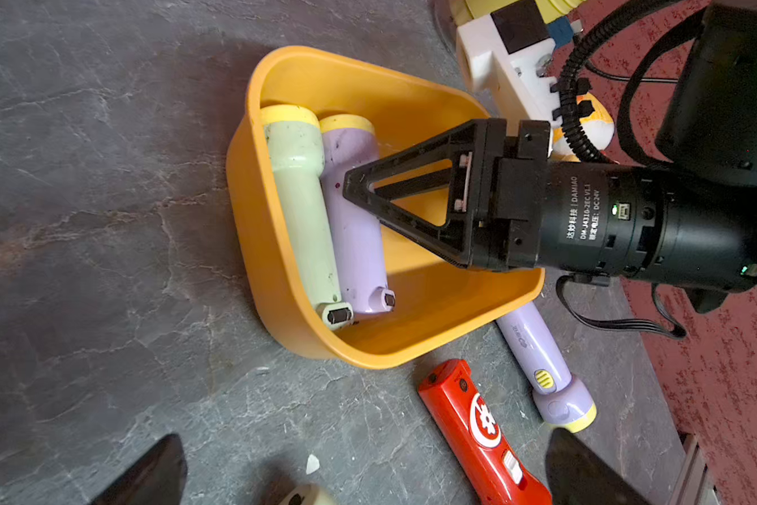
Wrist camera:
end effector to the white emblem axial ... 104 millimeters
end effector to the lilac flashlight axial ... 140 millimeters
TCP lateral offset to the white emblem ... 79 millimeters right
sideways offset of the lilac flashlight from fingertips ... 8 millimeters left
